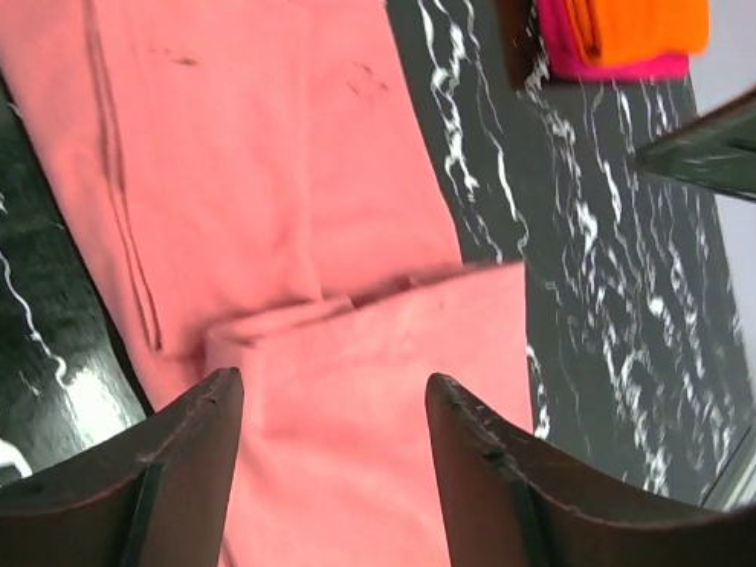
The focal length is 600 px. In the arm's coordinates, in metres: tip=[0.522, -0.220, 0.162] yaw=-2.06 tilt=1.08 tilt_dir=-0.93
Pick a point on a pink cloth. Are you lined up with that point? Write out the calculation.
Pink cloth: at (211, 95)
Going straight down, the gripper lands at: (139, 368)
Gap right in the picture: about 0.029 m
Gap up in the picture: about 0.126 m
Picture right, in the arm's axes = (cos(yaw), sin(yaw)) = (cos(-2.06), sin(-2.06)) = (-0.470, -0.883)
Picture up, in the arm's axes = (-sin(yaw), cos(yaw)) = (0.883, -0.470)
Move = gap right * picture right + gap up * picture up = 0.029 * (-0.470, -0.883) + 0.126 * (0.883, -0.470) = (0.098, -0.085) m
Target = tip + move = (0.522, -0.220) + (0.098, -0.085) = (0.620, -0.305) m
Length of the move = sqrt(0.098^2 + (-0.085)^2) = 0.130 m
Lined up (within 0.02 m)? 0.130 >= 0.02, so no
